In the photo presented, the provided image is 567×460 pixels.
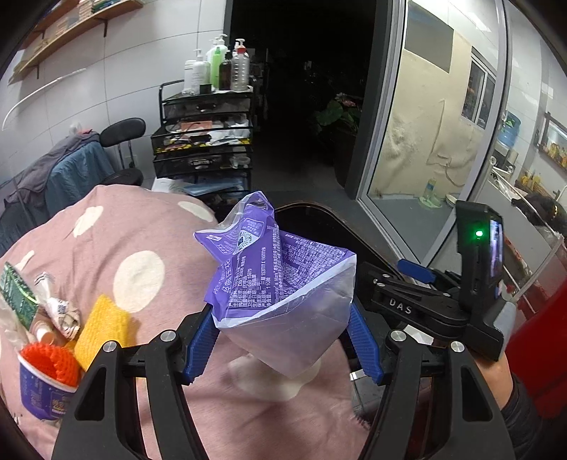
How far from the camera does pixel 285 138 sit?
292.7 cm

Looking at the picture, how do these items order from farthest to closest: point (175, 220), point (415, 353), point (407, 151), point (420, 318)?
point (407, 151), point (175, 220), point (420, 318), point (415, 353)

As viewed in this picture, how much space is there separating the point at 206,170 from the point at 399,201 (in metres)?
1.613

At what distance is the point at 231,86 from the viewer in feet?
2.061

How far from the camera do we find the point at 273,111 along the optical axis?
309.3cm

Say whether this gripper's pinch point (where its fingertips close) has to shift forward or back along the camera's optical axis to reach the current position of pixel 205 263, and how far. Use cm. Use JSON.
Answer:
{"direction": "forward", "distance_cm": 9.6}

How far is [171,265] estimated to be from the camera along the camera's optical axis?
0.671 feet

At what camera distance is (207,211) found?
386 mm

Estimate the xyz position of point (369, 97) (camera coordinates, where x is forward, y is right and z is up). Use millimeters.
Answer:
(1192, 581, 963)

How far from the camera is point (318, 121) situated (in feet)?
5.941

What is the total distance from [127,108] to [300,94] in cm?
285.6

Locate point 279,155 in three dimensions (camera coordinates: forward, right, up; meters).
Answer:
(2.372, -0.055, 0.935)

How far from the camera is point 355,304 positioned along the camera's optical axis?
0.335 feet

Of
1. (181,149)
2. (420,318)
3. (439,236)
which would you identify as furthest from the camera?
(439,236)

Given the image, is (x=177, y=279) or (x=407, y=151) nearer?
(x=177, y=279)

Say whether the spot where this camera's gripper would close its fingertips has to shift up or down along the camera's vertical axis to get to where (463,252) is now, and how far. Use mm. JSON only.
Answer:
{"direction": "up", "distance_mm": 24}

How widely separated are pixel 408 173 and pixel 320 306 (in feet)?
6.183

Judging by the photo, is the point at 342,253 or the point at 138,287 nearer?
the point at 342,253

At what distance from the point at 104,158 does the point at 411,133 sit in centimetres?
207.1

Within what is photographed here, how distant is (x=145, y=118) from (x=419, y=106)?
183.0cm

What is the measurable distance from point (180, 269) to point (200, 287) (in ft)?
0.103

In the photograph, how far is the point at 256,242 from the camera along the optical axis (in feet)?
0.390

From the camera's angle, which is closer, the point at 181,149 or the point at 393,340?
the point at 393,340

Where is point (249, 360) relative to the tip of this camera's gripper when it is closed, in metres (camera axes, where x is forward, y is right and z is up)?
(0.004, -0.024, -0.052)

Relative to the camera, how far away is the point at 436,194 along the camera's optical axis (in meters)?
1.812

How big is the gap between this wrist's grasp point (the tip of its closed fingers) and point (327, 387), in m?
0.098

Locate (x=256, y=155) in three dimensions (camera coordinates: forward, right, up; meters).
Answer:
(2.358, -0.323, 0.944)
